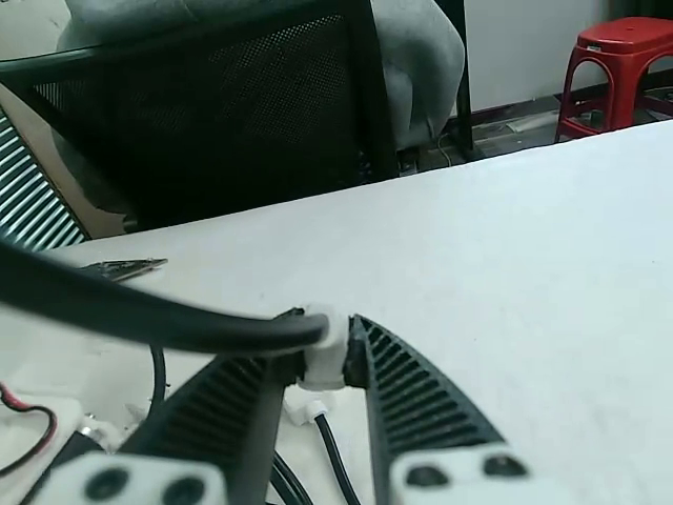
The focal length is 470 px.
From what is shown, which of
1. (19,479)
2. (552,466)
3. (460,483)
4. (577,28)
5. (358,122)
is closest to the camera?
(460,483)

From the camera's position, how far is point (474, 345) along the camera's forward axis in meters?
0.276

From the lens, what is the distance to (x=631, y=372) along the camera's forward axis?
242 millimetres

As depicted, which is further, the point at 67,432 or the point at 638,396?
the point at 67,432

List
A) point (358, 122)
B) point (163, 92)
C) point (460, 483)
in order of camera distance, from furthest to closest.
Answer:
point (358, 122), point (163, 92), point (460, 483)

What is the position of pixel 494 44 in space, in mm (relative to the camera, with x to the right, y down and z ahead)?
(593, -834, 1908)

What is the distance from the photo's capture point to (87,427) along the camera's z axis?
287mm

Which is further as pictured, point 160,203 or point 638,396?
point 160,203

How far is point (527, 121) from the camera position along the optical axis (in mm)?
1989

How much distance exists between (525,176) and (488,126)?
5.771ft

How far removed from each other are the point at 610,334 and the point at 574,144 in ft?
0.748

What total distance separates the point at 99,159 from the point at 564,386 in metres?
0.592

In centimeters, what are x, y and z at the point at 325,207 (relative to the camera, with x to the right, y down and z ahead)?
(-2.0, -4.2, 43.5)

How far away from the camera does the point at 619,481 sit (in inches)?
8.00

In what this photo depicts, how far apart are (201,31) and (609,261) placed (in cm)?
42.1

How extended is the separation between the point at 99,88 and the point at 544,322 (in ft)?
1.641

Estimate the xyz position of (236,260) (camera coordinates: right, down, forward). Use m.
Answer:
(-0.093, 0.006, 0.398)

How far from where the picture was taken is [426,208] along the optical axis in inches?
15.72

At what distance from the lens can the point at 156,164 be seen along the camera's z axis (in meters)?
0.607

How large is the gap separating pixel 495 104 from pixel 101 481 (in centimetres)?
221.3

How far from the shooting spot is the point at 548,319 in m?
0.280

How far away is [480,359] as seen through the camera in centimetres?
26.8
